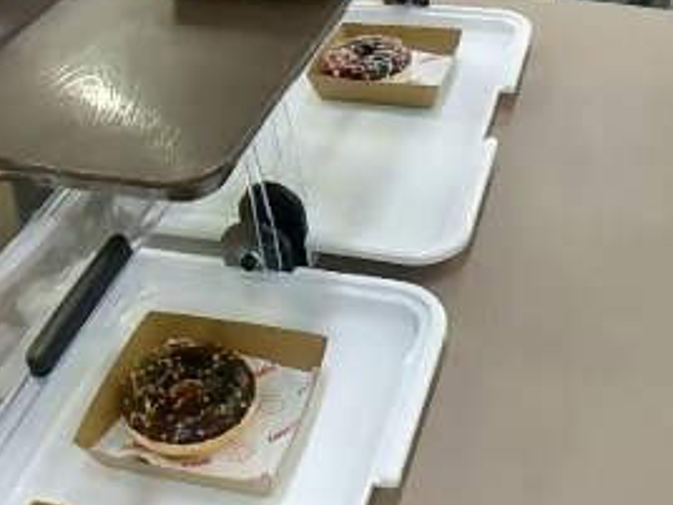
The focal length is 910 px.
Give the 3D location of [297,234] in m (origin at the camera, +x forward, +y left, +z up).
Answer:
(0.700, 0.030, 0.014)

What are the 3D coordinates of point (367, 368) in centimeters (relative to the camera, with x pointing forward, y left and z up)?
(64.0, -2.2, -8.2)

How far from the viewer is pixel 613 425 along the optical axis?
61.8 centimetres

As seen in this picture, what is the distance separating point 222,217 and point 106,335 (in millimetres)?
168

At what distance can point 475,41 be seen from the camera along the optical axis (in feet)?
3.405

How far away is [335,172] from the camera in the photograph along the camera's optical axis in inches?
33.27

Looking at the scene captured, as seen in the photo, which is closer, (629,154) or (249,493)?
(249,493)

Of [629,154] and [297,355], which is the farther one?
[629,154]

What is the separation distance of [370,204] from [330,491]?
313mm

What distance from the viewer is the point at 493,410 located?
2.068 feet

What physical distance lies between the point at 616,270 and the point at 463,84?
30.5 cm

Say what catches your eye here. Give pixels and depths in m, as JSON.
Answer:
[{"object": "chocolate donut", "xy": [189, 395], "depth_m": 0.599}]

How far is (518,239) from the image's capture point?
786 mm

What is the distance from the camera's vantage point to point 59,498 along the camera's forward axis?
1.808 feet

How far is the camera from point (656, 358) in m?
0.667

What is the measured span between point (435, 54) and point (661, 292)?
1.388 feet

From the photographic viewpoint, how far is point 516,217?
2.663 feet
